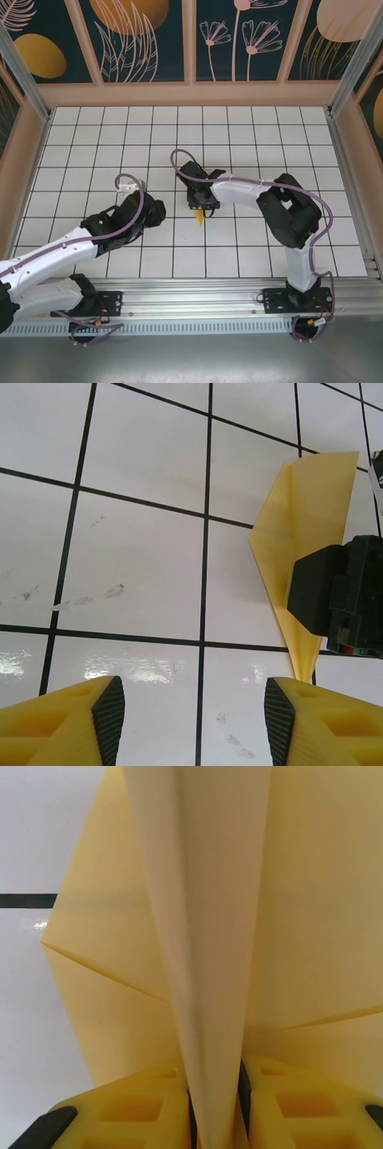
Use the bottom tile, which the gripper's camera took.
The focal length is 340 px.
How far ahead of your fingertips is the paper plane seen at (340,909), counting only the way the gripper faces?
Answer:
0.010 m
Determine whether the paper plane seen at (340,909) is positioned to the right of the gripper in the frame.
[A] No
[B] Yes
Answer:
B
